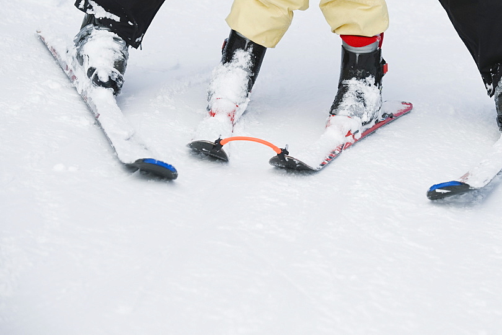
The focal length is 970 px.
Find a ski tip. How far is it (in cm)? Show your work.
Location: (290, 163)
Edge pixels: (269, 159), (319, 169)
Size in the image = sqrt((319 - 269)^2 + (169 - 159)^2) = 51 px
Real size: about 15.1 cm
Distance from the camera = focal length * real size / size in the image = 970 * 15.1 / 51 = 287.2 cm
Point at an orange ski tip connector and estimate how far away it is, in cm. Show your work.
Location: (253, 140)
Edge pixels: (219, 139), (281, 149)
Size in the image = sqrt((281 - 219)^2 + (149 - 139)^2) = 63 px
Real size: about 18.9 cm
Distance from the camera = focal length * real size / size in the image = 970 * 18.9 / 63 = 291.0 cm
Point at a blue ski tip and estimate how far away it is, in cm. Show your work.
Location: (447, 190)
Edge pixels: (426, 193), (473, 188)
Size in the image = sqrt((473 - 426)^2 + (193 - 188)^2) = 47 px
Real size: about 13.4 cm
Distance from the camera = focal length * real size / size in the image = 970 * 13.4 / 47 = 276.6 cm
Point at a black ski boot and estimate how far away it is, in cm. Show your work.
Location: (235, 76)
Edge pixels: (222, 112), (247, 38)
Size in the image = sqrt((247 - 222)^2 + (112 - 38)^2) = 78 px
Real size: about 26.3 cm
Distance from the camera = focal length * real size / size in the image = 970 * 26.3 / 78 = 327.1 cm
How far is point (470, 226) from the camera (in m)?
2.676
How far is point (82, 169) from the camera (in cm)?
270.4
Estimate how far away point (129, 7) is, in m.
3.303
